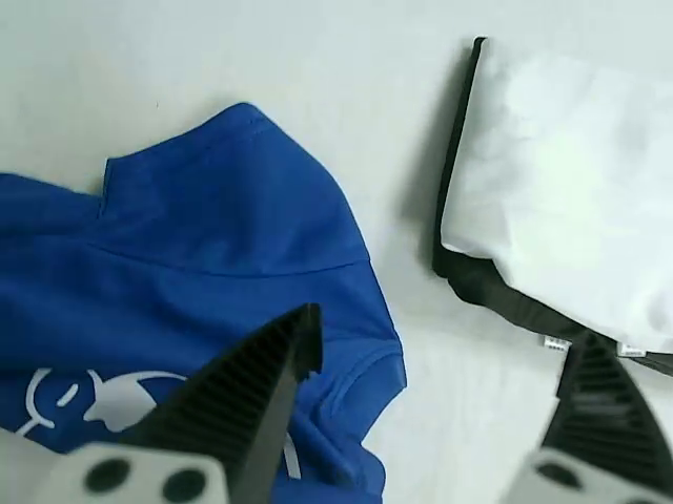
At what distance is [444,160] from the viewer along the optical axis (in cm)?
26.8

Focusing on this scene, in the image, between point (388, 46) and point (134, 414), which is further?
point (388, 46)

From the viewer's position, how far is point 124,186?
244 mm

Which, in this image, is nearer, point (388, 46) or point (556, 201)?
point (556, 201)

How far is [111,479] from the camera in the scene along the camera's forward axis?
2.78 inches

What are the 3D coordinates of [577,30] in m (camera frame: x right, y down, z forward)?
(0.140, -0.135, 0.288)

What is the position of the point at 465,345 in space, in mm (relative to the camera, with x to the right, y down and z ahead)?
(64, 50, 254)

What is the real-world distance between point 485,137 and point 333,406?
15.4 cm

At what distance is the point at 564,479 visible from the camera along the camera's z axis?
7.3 cm

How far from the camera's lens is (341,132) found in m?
0.26

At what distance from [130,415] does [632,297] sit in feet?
0.79

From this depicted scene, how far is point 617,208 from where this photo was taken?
0.770ft

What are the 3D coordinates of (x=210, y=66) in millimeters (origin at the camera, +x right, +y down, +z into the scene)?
(-74, -102, 260)

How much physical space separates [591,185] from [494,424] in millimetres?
132

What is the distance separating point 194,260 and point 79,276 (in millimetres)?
54

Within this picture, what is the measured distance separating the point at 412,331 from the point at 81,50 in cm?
23.2

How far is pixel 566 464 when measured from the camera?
75mm

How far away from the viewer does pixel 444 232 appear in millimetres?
224

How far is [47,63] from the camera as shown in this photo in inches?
9.87
